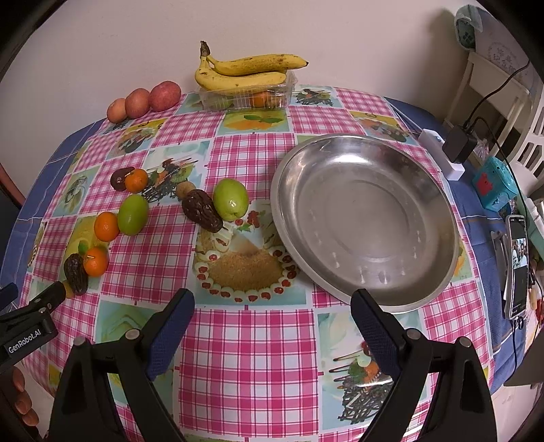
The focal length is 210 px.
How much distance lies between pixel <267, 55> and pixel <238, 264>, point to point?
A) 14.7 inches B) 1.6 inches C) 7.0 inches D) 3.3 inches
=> A) 14.7 inches
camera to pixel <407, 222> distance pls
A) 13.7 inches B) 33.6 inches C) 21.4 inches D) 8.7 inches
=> D) 8.7 inches
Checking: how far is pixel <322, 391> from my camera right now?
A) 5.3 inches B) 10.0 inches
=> A) 5.3 inches
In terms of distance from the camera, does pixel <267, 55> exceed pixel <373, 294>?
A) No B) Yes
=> B) Yes
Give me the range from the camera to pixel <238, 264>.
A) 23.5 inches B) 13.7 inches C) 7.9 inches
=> C) 7.9 inches
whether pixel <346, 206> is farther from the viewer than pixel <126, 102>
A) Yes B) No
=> B) No
